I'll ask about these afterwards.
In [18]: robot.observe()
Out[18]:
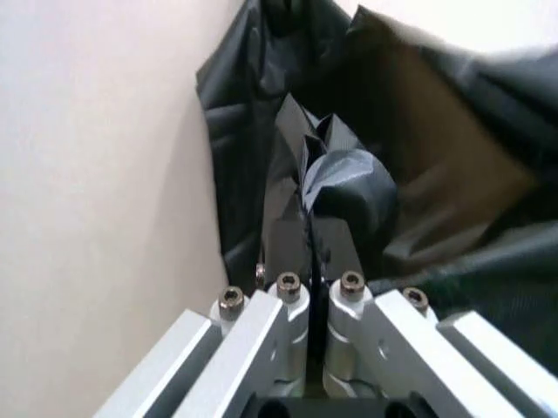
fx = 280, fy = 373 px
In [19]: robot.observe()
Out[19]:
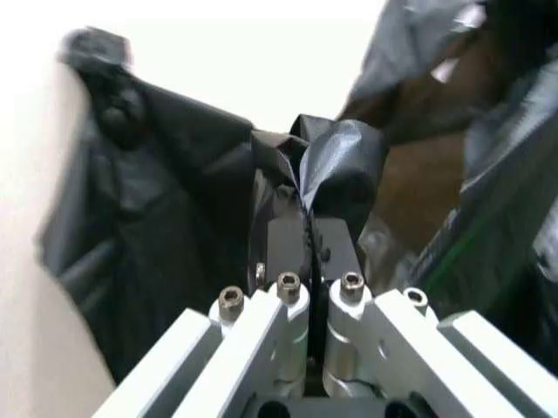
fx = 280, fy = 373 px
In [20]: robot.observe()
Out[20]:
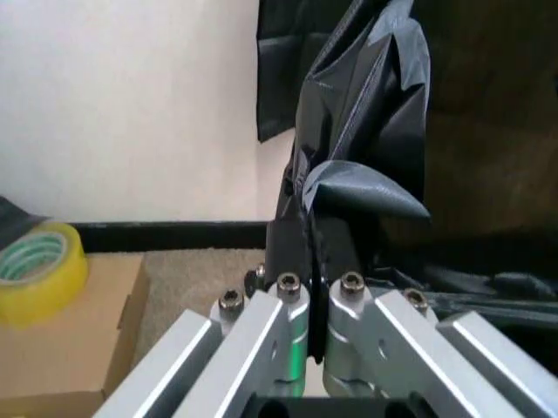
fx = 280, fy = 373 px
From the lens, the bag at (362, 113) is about 13.4 centimeters away.
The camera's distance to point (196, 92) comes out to 46.9 centimeters.
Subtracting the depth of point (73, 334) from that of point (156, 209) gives 17.2 centimeters.
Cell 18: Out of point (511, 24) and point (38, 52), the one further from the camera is point (511, 24).
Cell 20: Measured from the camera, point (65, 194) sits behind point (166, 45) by 7.9 centimeters.
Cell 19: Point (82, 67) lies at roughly 31.3 centimeters from the camera.
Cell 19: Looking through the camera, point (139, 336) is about 28.8 centimeters away.
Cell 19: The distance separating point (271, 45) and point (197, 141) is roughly 28.9 centimeters.
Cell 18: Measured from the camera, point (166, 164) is 35.2 centimeters away.
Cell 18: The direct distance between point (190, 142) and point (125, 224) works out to 10.9 centimeters.
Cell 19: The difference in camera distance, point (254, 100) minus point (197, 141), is 14.9 centimeters.
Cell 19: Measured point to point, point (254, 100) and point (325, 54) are 27.5 centimeters apart.
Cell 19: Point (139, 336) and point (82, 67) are 23.3 centimeters apart.
